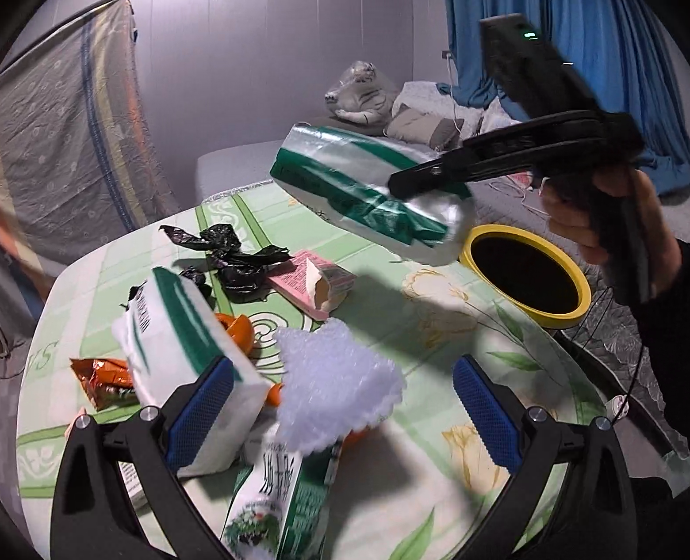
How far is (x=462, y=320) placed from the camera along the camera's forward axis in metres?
0.262

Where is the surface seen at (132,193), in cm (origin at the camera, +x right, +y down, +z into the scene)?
(-106.9, -43.3, 100.9)

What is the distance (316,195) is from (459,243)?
11.0 cm

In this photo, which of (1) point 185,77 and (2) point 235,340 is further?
(1) point 185,77

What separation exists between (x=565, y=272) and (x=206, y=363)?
0.596 m

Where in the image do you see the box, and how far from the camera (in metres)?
[310, 279], 0.287 metres

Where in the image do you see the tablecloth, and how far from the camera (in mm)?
(433, 345), 243 mm

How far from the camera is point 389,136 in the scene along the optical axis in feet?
5.872

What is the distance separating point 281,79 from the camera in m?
1.517

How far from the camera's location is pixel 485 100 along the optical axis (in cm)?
130.6

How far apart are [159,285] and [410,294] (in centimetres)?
25.1

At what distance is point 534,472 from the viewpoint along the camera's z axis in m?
0.041

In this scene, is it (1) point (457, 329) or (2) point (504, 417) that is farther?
(1) point (457, 329)

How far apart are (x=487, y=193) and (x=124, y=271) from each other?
1171mm

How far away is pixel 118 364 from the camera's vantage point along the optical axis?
192 mm

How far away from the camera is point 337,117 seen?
5.680 feet

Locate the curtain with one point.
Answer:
(611,58)

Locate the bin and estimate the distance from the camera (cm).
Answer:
[527, 274], 50.7 cm

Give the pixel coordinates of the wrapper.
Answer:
[104, 381]

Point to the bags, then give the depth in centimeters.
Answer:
[239,256], 31.6 centimeters

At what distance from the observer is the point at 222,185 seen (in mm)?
1011

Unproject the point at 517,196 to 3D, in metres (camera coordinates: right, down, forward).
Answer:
(0.729, -0.351, 0.942)
